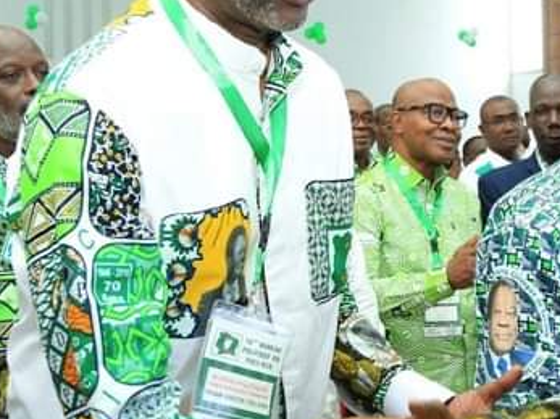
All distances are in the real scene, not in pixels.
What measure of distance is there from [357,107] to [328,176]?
14.2 feet

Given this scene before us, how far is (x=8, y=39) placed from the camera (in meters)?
3.07

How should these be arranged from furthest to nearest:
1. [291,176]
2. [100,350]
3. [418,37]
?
[418,37], [291,176], [100,350]

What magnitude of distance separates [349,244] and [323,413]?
0.84 feet

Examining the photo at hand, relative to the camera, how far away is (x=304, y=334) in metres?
1.57

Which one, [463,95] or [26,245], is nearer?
[26,245]

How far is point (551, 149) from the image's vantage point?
4.24 metres

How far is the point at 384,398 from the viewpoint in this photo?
177 cm

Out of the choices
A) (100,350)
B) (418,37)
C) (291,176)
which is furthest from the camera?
(418,37)

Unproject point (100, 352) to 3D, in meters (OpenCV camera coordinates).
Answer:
(-0.20, 0.16, 1.33)

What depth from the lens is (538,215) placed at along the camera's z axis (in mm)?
2350

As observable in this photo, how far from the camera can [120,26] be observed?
1.55 metres

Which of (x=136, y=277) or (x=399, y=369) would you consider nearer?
(x=136, y=277)

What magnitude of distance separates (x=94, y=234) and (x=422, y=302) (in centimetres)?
287

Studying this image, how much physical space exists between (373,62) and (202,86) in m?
14.7

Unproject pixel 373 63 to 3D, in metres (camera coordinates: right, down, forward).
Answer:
(1.33, -2.08, 15.99)

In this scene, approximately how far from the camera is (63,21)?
14073 millimetres

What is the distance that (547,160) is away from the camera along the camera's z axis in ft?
14.2

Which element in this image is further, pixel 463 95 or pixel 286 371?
pixel 463 95

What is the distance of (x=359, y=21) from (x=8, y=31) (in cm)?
1306

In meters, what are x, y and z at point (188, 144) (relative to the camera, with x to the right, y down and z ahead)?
(-0.11, -0.08, 1.45)

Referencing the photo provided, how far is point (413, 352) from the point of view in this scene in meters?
4.19

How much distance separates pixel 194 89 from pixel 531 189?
3.82ft
